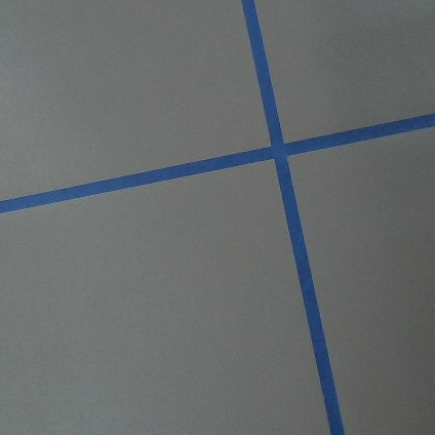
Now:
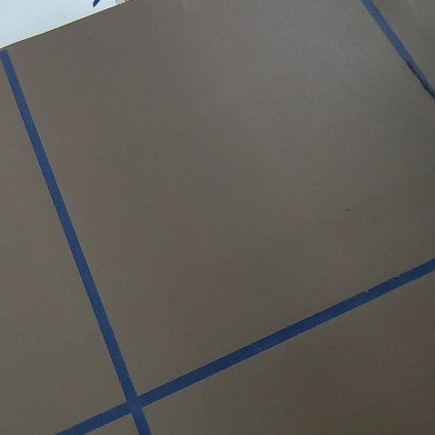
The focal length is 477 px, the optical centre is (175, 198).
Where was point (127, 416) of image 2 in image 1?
[269, 160]
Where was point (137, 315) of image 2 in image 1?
[298, 60]
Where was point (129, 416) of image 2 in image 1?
[272, 161]
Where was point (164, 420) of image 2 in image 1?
[306, 176]
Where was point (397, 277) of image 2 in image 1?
out of view
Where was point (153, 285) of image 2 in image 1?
[323, 30]
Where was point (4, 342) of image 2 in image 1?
[143, 61]
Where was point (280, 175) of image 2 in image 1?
out of view
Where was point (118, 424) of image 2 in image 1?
[254, 169]
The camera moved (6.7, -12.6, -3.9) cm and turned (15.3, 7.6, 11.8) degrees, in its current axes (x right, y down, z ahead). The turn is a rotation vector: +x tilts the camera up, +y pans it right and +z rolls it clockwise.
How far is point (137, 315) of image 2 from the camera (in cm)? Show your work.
Same point in image 1: (298, 60)
Lens distortion: small
Without the rotation = (298, 60) rotated by (-15.3, -7.6, -11.8) degrees = (213, 178)
Parallax in y = 178 − 315 = -137 px
Pixels from centre = 178 − 198 = -20 px
Depth = (focal length × move down − pixels from centre × move ahead) / parallax = (477 × (-12.6) − (-20) × (-3.9)) / (-137) = (-6010.2 − 78) / (-137) = -6088.2 / (-137) = 44.4 cm
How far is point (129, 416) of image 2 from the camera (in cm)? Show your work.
Same point in image 1: (272, 161)
Lens distortion: small
Without the rotation = (272, 161) rotated by (-15.3, -7.6, -11.8) degrees = (212, 276)
Parallax in y = 276 − 416 = -140 px
Pixels from centre = 276 − 198 = 78 px
Depth = (focal length × move down − pixels from centre × move ahead) / parallax = (477 × (-12.6) − 78 × (-3.9)) / (-140) = (-6010.2 − (-304.2)) / (-140) = -5706 / (-140) = 40.8 cm
